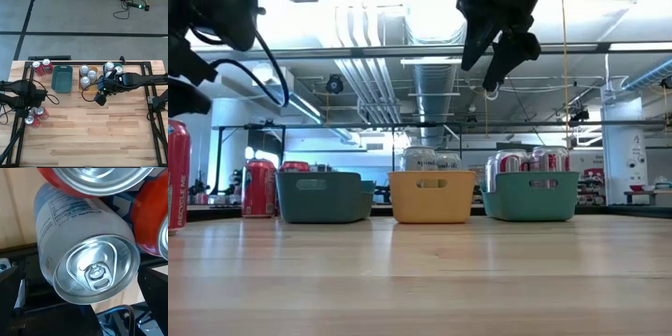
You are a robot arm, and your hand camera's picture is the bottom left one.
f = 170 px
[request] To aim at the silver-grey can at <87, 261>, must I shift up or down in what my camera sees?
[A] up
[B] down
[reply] A
